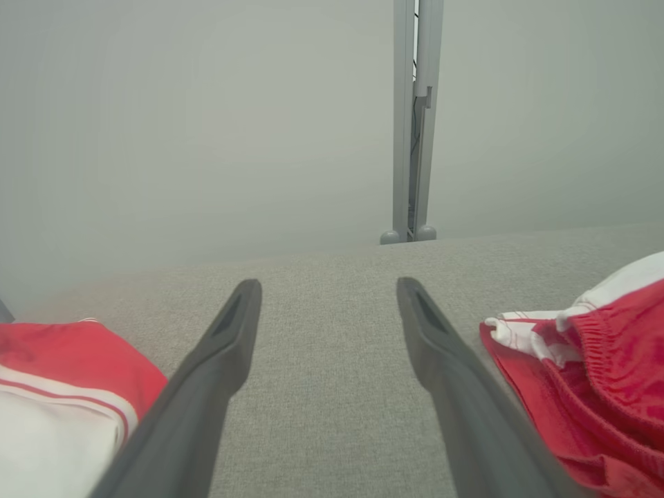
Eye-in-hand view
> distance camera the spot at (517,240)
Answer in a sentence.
Looking through the camera, the spot at (517,240) is about 39.8 cm away.
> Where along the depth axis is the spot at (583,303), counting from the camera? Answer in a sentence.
The z-distance from the camera to the spot at (583,303) is 19.0 cm.
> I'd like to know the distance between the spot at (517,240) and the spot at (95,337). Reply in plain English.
Straight-line distance, the spot at (517,240) to the spot at (95,337): 43.4 cm.
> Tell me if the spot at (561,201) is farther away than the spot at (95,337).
yes
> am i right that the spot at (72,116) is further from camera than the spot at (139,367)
yes
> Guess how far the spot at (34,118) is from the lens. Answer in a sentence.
Seen from the camera, the spot at (34,118) lies at a depth of 58.1 cm.
